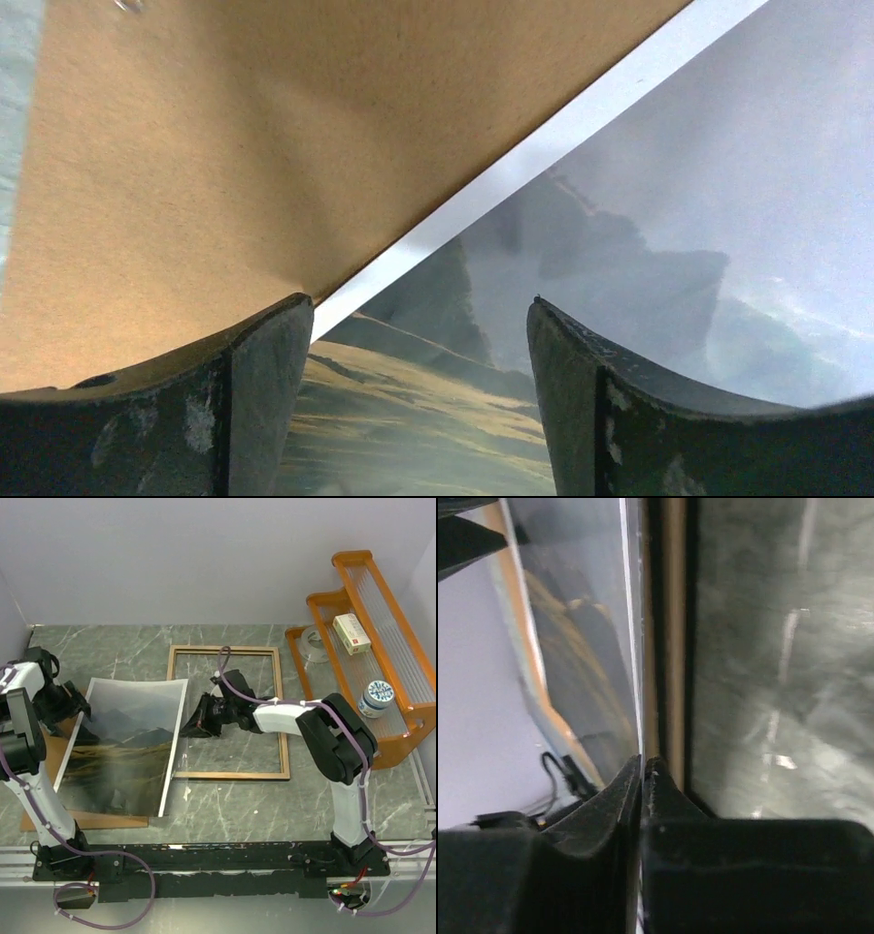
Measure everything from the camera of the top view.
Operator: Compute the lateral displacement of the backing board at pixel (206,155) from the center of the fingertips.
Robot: 5.3 centimetres to the left.
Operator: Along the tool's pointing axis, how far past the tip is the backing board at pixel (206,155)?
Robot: 0.9 centimetres.
